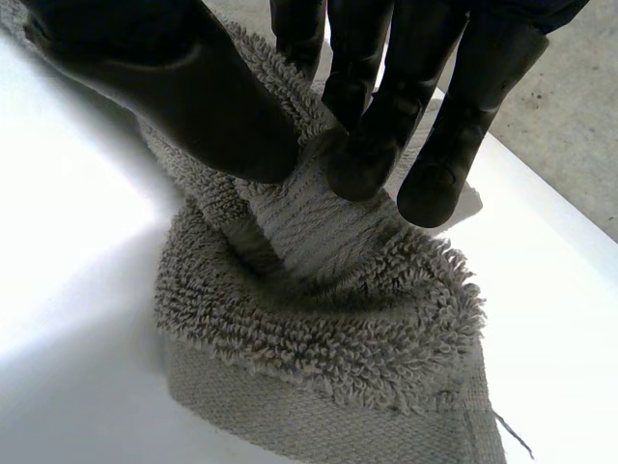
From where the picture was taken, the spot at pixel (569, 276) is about 0.388 m away.
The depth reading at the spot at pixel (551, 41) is 0.506 m.
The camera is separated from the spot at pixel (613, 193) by 0.509 m.
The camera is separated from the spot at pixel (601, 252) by 0.469 m.
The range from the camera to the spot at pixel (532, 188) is 0.509 m.
